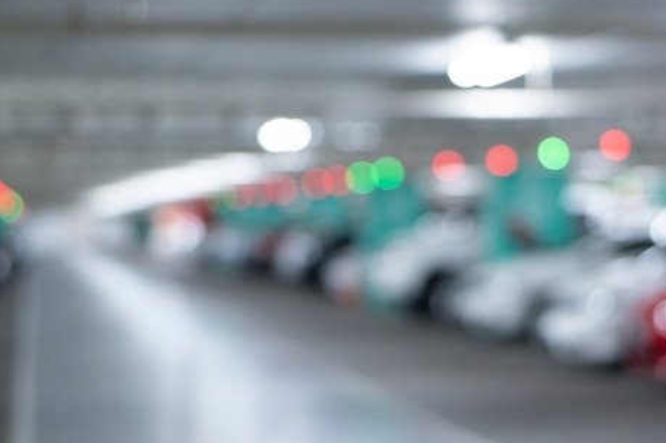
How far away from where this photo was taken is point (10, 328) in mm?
25227

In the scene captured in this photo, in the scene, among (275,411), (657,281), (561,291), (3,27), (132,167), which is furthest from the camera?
(132,167)

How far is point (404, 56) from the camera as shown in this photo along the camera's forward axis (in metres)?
16.6

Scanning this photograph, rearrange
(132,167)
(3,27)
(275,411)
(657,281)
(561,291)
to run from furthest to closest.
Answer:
(132,167)
(561,291)
(657,281)
(275,411)
(3,27)

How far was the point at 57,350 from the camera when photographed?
2043cm

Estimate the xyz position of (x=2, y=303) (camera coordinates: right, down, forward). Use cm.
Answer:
(-729, 181, 3384)

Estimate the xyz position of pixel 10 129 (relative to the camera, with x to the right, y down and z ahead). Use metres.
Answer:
(-4.51, -1.29, 21.54)

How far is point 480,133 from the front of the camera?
26.1 meters

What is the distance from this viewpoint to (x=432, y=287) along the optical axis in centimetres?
2559

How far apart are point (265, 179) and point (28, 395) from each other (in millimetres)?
30334

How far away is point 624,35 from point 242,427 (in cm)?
444

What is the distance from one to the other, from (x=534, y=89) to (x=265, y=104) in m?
3.78

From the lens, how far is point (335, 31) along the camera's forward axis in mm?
10954

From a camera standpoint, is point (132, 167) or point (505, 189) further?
point (132, 167)

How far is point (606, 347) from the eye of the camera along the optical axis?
652 inches

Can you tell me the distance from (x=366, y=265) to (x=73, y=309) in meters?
5.87

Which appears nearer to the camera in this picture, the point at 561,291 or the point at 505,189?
the point at 561,291

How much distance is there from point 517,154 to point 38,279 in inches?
952

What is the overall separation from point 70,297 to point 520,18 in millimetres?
23333

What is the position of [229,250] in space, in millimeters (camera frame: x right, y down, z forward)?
(-3445, 971, 50816)

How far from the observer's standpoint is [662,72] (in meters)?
19.1

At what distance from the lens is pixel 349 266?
1258 inches

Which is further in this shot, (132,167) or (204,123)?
(132,167)
